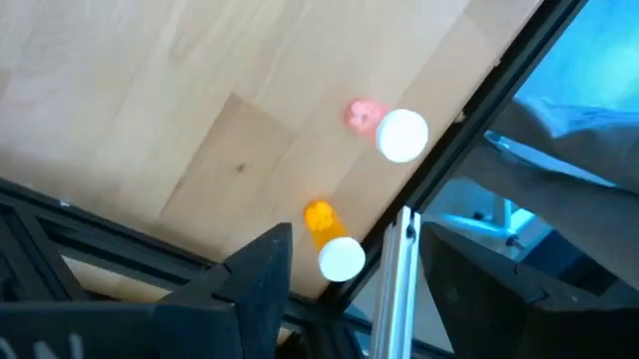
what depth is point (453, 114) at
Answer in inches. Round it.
Its depth is about 9 inches.
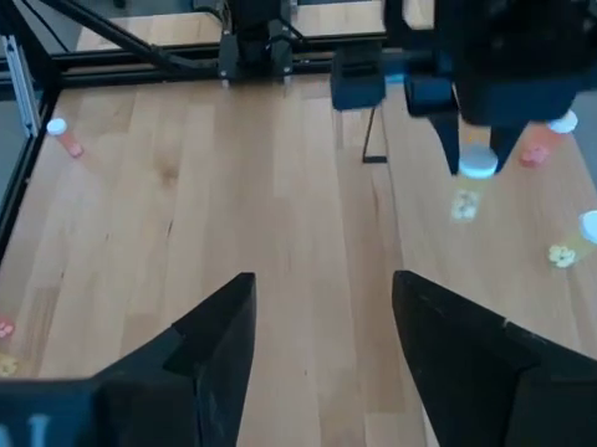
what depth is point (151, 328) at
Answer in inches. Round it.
Its depth is about 19 inches.
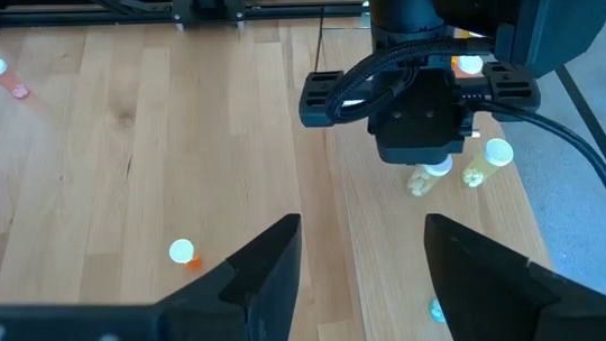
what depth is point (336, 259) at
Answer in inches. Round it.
Its depth is about 19 inches.
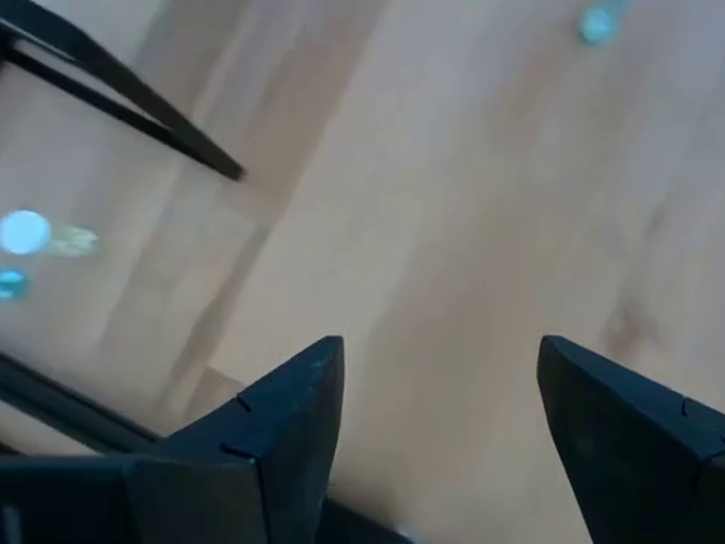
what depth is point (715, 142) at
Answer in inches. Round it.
Its depth is about 13 inches.
